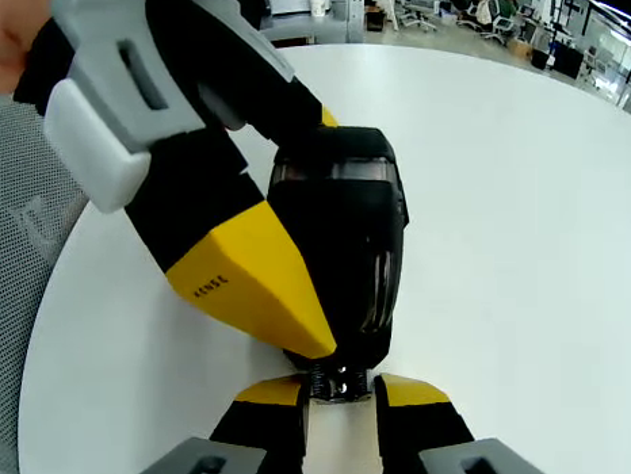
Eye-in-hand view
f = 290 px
Q1. Depth reading at the tape measure at <344, 236>?
A1. It's 82 mm away.

Q2. Depth reading at the point at <409, 294>?
A2. It's 142 mm away.

Q3. Depth reading at the point at <262, 187>?
A3. It's 202 mm away.

Q4. Depth reading at the point at <347, 115>?
A4. It's 255 mm away.

Q5. Depth reading at the point at <554, 271>?
A5. It's 138 mm away.

Q6. Depth reading at the point at <299, 308>?
A6. It's 71 mm away.

